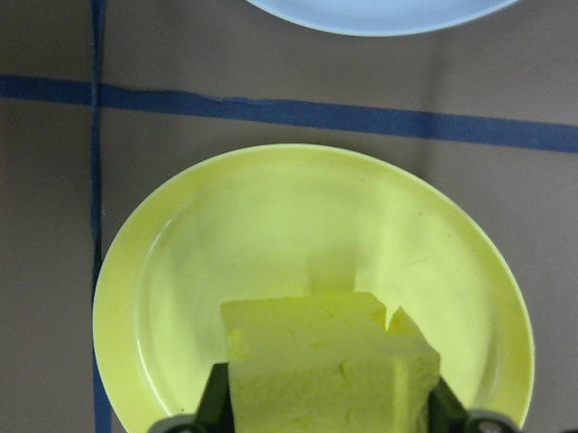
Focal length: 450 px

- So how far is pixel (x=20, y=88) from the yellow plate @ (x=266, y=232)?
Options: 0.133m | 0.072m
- 0.133m
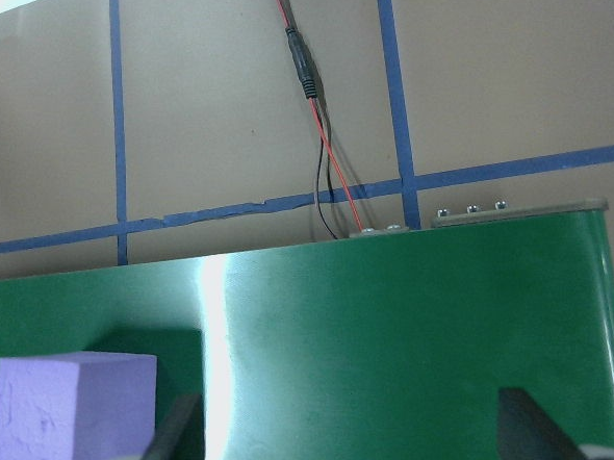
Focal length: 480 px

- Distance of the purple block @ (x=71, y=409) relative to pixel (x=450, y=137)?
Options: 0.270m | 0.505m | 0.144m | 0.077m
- 0.270m
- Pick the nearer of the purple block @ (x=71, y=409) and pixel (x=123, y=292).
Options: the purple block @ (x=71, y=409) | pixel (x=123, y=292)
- the purple block @ (x=71, y=409)
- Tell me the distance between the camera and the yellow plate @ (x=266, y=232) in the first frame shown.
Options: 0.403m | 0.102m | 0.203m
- 0.203m
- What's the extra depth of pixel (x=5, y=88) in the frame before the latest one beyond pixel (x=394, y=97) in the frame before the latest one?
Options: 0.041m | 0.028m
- 0.028m
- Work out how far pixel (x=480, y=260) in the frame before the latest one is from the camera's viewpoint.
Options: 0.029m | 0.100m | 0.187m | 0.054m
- 0.187m
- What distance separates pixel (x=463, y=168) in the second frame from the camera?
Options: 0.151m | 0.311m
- 0.311m
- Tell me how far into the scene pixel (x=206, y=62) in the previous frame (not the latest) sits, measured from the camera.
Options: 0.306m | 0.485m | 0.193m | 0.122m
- 0.193m
